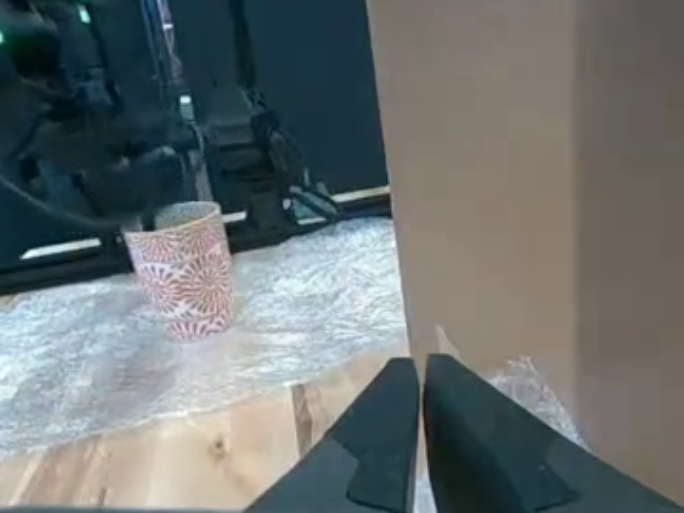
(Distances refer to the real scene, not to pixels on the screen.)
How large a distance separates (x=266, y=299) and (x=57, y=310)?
23.0 centimetres

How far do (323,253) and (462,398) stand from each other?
0.608m

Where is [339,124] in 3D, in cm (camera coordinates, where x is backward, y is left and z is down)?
(-81.4, 0.3, -17.3)

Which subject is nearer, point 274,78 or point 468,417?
point 468,417

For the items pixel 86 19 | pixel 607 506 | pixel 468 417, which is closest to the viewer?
pixel 607 506

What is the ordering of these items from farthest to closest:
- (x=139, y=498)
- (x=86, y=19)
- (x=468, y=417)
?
(x=86, y=19) → (x=139, y=498) → (x=468, y=417)

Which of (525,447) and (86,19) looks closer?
(525,447)

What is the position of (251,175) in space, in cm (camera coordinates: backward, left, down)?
(-73.4, 10.6, -9.5)

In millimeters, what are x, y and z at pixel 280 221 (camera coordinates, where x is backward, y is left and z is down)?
(-746, 74, -42)

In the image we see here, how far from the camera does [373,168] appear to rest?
0.835 meters

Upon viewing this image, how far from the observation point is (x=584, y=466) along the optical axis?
0.065m

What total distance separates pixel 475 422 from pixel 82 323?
1.947 feet

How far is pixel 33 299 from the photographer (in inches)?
27.26

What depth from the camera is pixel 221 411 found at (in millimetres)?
420

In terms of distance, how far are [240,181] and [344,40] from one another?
22.5cm

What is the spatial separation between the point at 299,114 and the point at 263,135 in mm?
108

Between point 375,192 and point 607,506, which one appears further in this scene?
point 375,192

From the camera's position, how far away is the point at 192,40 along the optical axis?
0.724 metres

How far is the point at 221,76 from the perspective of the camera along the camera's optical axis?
73.5 cm

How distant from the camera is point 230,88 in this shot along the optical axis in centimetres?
72.1

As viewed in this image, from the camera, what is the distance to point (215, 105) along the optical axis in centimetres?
71.3

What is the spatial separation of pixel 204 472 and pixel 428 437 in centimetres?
30.1

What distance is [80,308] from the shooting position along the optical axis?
2.103 ft
